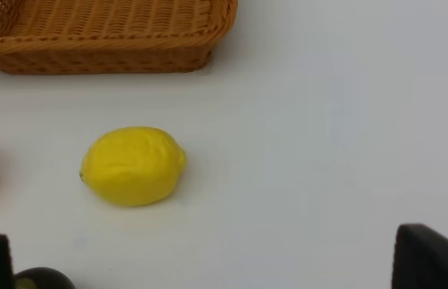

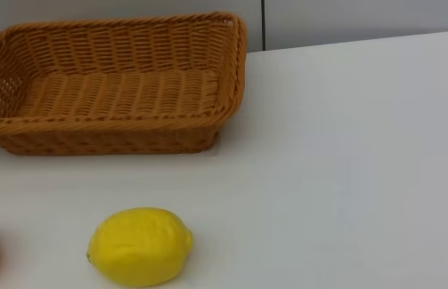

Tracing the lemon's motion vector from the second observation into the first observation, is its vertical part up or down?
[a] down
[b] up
[b]
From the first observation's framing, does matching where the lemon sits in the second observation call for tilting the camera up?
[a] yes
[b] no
[a]
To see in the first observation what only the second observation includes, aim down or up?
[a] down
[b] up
[b]
